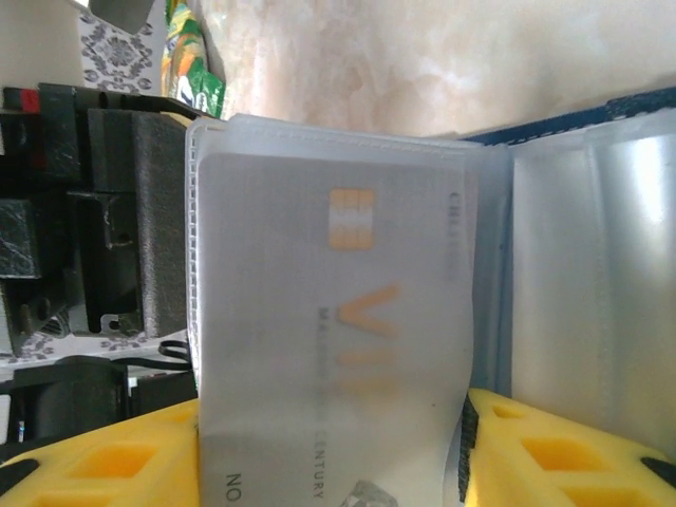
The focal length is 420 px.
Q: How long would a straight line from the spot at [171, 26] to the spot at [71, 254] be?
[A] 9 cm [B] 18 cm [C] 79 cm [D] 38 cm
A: D
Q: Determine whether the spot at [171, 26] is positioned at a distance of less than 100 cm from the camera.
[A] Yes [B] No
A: A
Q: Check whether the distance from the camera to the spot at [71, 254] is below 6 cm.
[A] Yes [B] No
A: B
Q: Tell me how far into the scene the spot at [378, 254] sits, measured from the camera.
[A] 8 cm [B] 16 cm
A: A
